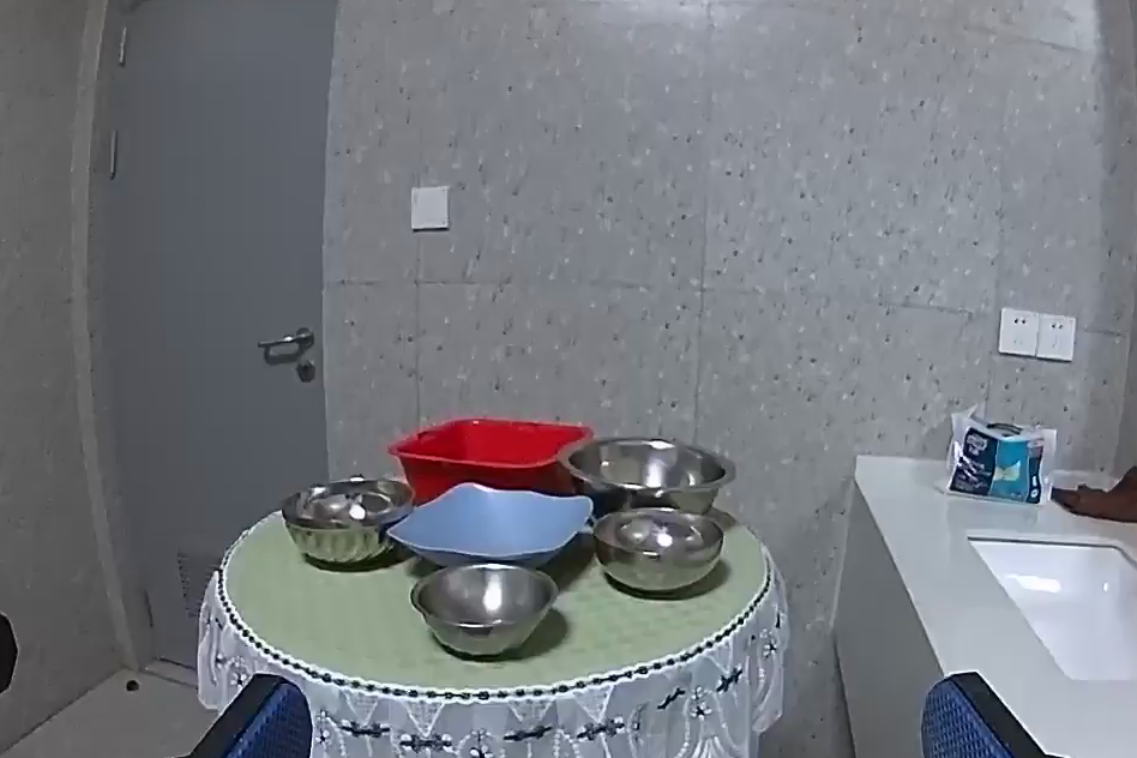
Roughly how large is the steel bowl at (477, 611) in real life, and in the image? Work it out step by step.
Real size ≈ 10.9 cm
Edge pixels: (417, 609), (548, 609)
Size in the image = 548 - 417 = 131 px
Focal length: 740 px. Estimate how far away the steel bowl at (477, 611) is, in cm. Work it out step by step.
Depth = focal length * real size / size in the image = 740 * 10.9 / 131 = 61.6 cm
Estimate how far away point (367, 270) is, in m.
1.541
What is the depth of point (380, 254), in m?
1.528
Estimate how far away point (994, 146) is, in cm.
125.3
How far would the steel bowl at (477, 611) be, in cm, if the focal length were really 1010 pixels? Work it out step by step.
Depth = focal length * real size / size in the image = 1010 * 10.9 / 131 = 84.0 cm
